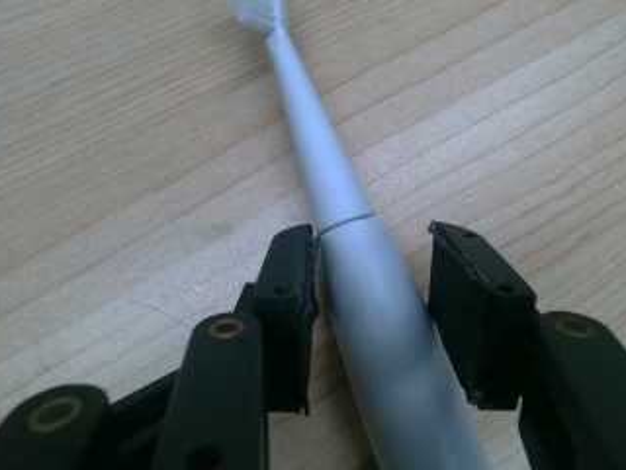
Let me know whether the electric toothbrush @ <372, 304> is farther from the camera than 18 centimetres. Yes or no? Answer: no
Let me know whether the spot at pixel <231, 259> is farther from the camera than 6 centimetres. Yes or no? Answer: yes
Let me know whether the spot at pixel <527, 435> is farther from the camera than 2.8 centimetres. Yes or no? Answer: yes
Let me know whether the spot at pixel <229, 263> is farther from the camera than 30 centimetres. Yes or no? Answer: no
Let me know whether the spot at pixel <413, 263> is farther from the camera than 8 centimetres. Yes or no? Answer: yes
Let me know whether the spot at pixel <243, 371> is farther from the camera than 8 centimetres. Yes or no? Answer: no
